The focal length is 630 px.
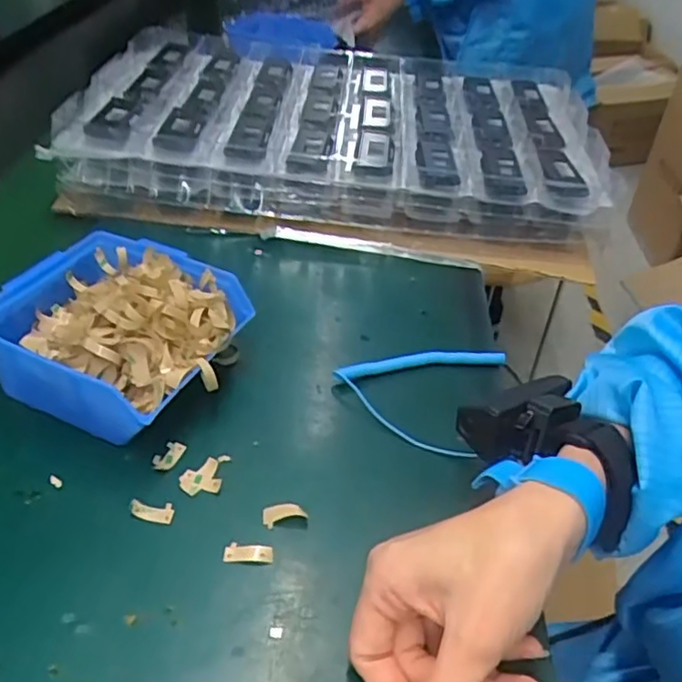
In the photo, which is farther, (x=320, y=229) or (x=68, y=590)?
(x=320, y=229)

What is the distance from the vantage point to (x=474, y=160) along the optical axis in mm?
612

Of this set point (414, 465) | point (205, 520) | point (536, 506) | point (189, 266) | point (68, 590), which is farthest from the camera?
point (189, 266)

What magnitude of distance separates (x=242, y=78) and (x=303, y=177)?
20.9cm

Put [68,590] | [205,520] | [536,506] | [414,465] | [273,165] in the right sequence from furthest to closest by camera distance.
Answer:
1. [273,165]
2. [414,465]
3. [205,520]
4. [68,590]
5. [536,506]

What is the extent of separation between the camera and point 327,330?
1.610 feet

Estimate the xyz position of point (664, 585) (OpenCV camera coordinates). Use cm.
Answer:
(17.4, 13.1, 33.6)

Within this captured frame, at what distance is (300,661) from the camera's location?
0.988 ft

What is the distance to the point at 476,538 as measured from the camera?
0.274 m

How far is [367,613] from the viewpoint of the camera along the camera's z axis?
28.3cm

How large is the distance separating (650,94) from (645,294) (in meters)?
1.058

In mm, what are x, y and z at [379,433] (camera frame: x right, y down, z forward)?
(25, 61, 410)

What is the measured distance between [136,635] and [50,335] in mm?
188

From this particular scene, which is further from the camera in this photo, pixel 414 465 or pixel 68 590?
pixel 414 465

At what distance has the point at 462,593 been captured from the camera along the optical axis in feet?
0.865

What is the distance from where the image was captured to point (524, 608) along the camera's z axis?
26.0 centimetres

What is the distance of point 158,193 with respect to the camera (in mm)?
571

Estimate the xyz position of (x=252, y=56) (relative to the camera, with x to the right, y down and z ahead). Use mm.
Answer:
(-108, -345, 757)

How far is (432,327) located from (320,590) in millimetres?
240

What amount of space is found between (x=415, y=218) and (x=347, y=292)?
0.100 m

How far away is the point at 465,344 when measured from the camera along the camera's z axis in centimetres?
48.5

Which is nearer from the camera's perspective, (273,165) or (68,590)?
(68,590)

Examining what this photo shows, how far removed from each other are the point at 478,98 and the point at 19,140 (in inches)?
38.12
